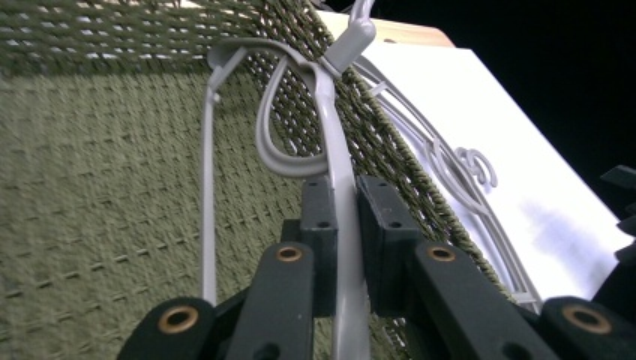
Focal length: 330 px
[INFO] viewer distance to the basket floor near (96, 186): 23.1 cm
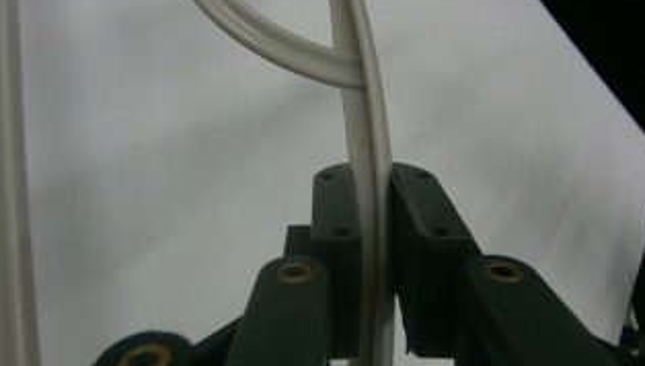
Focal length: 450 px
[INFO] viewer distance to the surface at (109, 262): 14.4 cm
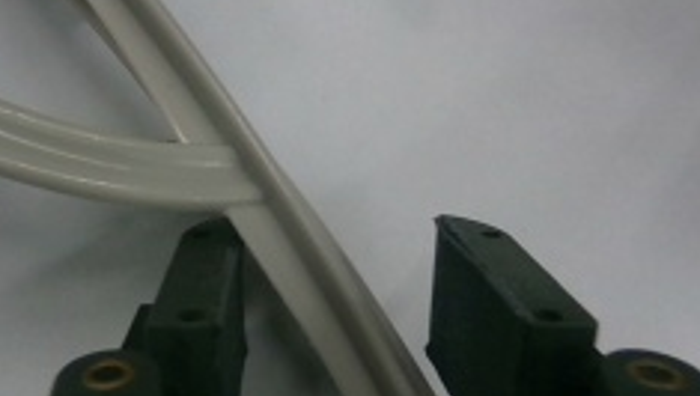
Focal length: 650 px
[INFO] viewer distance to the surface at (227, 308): 7.3 cm
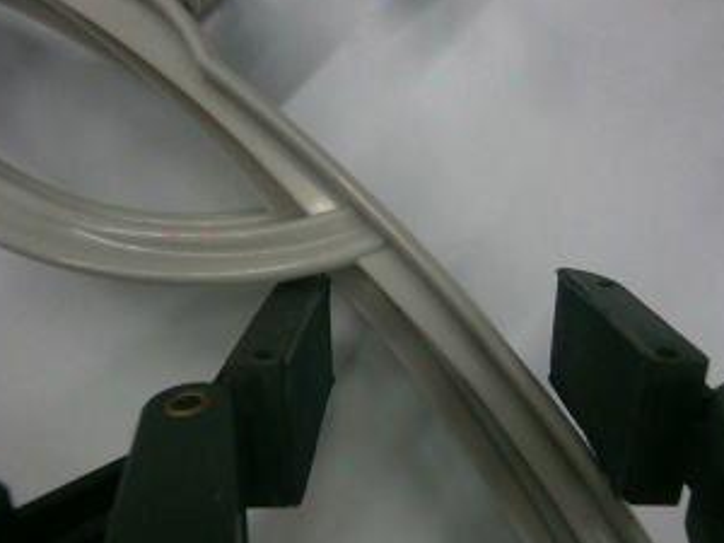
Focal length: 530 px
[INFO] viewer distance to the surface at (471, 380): 8.6 cm
